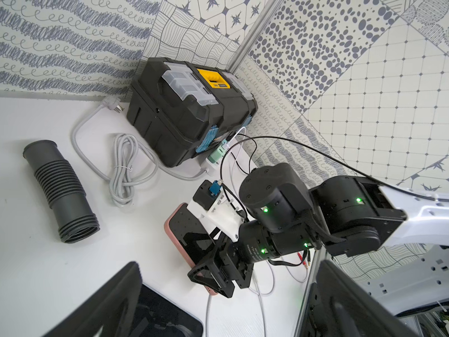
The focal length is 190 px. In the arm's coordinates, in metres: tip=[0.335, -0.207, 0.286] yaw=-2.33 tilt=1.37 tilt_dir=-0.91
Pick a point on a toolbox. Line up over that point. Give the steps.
Toolbox: at (192, 104)
Going straight down, the gripper lands: below the image
Offset right in the image ≈ -0.021 m
Offset up in the image ≈ 0.347 m
Image right, in the arm's axes = (cos(yaw), sin(yaw)) = (cos(-2.33), sin(-2.33)) = (-0.688, -0.725)
Image up, in the arm's axes = (-sin(yaw), cos(yaw)) = (0.725, -0.688)
Move = offset right × image right + offset up × image up = -0.021 × (-0.688, -0.725) + 0.347 × (0.725, -0.688) = (0.266, -0.224) m
Target = tip + move = (0.335, -0.207) + (0.266, -0.224) = (0.601, -0.431) m
Distance to move = √(0.266² + (-0.224)²) = 0.348 m
Already lined up (within 0.02 m)? 0.348 ≥ 0.02, so no
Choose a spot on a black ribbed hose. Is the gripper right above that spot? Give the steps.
Black ribbed hose: at (56, 176)
Going straight down, the gripper lands: below the image
Offset right in the image ≈ -0.158 m
Offset up in the image ≈ 0.171 m
Image right, in the arm's axes = (cos(yaw), sin(yaw)) = (cos(-2.33), sin(-2.33)) = (-0.688, -0.725)
Image up, in the arm's axes = (-sin(yaw), cos(yaw)) = (0.725, -0.688)
Move = offset right × image right + offset up × image up = -0.158 × (-0.688, -0.725) + 0.171 × (0.725, -0.688) = (0.233, -0.003) m
Target = tip + move = (0.335, -0.207) + (0.233, -0.003) = (0.568, -0.210) m
Distance to move = √(0.233² + (-0.003)²) = 0.233 m
Lined up (within 0.02 m)? 0.233 ≥ 0.02, so no
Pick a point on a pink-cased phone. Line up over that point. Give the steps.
Pink-cased phone: at (166, 227)
Going straight down, the gripper lands: below the image
Offset right in the image ≈ 0.022 m
Offset up in the image ≈ 0.144 m
Image right, in the arm's axes = (cos(yaw), sin(yaw)) = (cos(-2.33), sin(-2.33)) = (-0.688, -0.725)
Image up, in the arm's axes = (-sin(yaw), cos(yaw)) = (0.725, -0.688)
Move = offset right × image right + offset up × image up = 0.022 × (-0.688, -0.725) + 0.144 × (0.725, -0.688) = (0.089, -0.115) m
Target = tip + move = (0.335, -0.207) + (0.089, -0.115) = (0.424, -0.322) m
Distance to move = √(0.089² + (-0.115)²) = 0.145 m
Already lined up (within 0.02 m)? 0.145 ≥ 0.02, so no
